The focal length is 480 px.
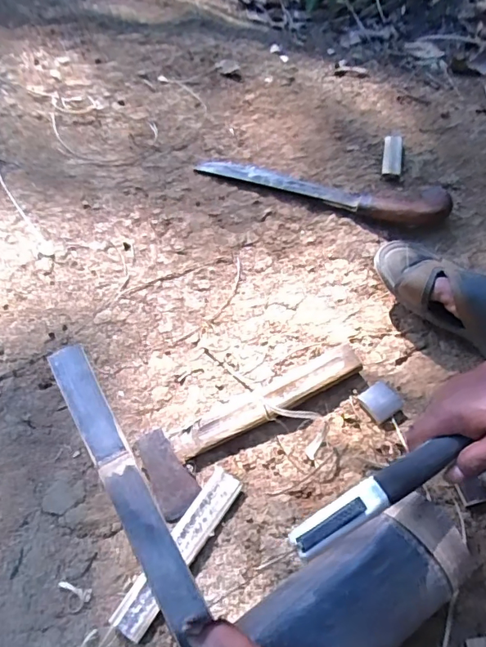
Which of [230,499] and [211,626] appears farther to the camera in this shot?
[230,499]

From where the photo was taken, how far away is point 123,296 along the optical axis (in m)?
0.632

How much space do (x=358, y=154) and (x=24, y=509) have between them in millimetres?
704

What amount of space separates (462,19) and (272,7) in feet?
1.627

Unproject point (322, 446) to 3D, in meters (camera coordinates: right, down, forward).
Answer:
(0.088, 0.136, 0.533)

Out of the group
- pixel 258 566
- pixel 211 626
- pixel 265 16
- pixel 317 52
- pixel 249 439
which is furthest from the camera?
pixel 265 16

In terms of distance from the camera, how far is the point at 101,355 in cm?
58.5

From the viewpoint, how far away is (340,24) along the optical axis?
119.8 cm

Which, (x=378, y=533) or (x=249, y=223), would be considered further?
(x=249, y=223)

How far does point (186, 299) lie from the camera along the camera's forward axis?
2.078 ft

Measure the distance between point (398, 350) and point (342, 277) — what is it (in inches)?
4.96

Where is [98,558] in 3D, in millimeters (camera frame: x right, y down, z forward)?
(-138, 224, 461)

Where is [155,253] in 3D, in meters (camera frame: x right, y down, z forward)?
(-0.122, -0.098, 0.676)

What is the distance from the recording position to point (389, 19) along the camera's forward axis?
1.243 meters

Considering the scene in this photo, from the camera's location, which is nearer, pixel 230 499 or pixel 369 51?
pixel 230 499

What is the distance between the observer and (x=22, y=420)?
0.537 meters

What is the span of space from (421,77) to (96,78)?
0.685 meters

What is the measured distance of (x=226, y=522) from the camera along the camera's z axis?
0.483m

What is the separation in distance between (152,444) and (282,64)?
0.827 meters

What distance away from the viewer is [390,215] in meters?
0.691

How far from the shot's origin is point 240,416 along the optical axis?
52.9 cm

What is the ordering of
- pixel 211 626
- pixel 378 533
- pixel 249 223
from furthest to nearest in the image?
pixel 249 223, pixel 378 533, pixel 211 626

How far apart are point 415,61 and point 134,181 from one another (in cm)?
76.2
